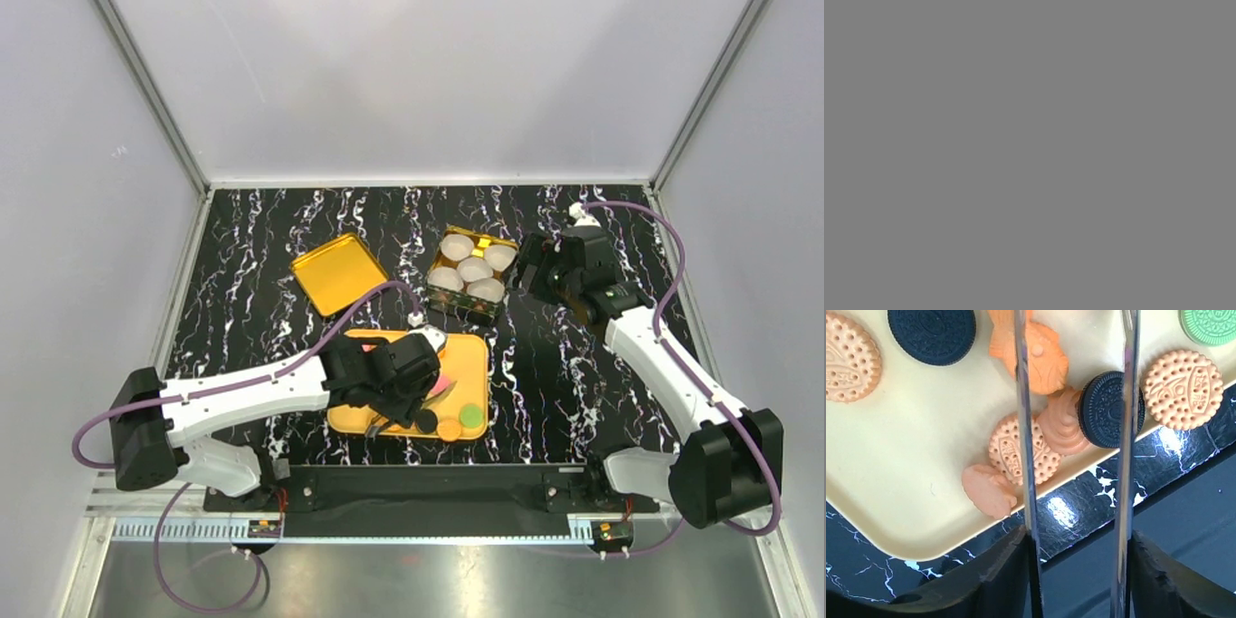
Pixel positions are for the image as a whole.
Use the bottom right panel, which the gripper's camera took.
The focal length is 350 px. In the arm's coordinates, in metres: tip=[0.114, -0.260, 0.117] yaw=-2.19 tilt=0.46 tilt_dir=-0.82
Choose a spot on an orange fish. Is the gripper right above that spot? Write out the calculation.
Orange fish: pixel (1031, 348)
Where the gripper would land: (1067, 460)
Gap right in the image ≈ -0.020 m
Gap up in the image ≈ 0.072 m
Image right, in the arm's axes = (cos(yaw), sin(yaw)) = (cos(-2.19), sin(-2.19)) = (-0.580, -0.814)
Image up, in the arm's axes = (-sin(yaw), cos(yaw)) = (0.814, -0.580)
Move = gap right × image right + gap up × image up = -0.020 × (-0.580, -0.814) + 0.072 × (0.814, -0.580) = (0.070, -0.025) m
Goal = tip + move = (0.114, -0.260) + (0.070, -0.025) = (0.184, -0.285) m
Distance to move = √(0.070² + (-0.025)²) = 0.074 m
Lined up (within 0.02 m)? 0.074 ≥ 0.02, so no
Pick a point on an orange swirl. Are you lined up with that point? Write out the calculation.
Orange swirl: pixel (1062, 423)
Where the gripper would land: (1067, 460)
Gap right in the image ≈ -0.002 m
Gap up in the image ≈ 0.029 m
Image right, in the arm's axes = (cos(yaw), sin(yaw)) = (cos(-2.19), sin(-2.19)) = (-0.580, -0.814)
Image up, in the arm's axes = (-sin(yaw), cos(yaw)) = (0.814, -0.580)
Move = gap right × image right + gap up × image up = -0.002 × (-0.580, -0.814) + 0.029 × (0.814, -0.580) = (0.025, -0.015) m
Goal = tip + move = (0.114, -0.260) + (0.025, -0.015) = (0.139, -0.275) m
Distance to move = √(0.025² + (-0.015)²) = 0.029 m
Lined up (within 0.02 m)? 0.029 ≥ 0.02, so no
